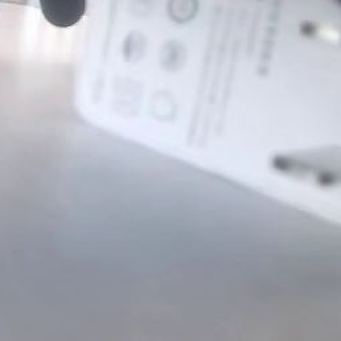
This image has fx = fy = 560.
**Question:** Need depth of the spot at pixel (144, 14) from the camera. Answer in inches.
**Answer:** 2.9

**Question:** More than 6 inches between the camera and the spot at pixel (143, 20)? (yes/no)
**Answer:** No.

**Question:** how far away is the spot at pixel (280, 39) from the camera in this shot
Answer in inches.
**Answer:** 2.5

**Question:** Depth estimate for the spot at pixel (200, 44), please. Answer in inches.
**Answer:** 2.7

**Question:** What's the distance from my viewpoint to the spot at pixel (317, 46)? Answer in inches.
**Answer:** 2.4

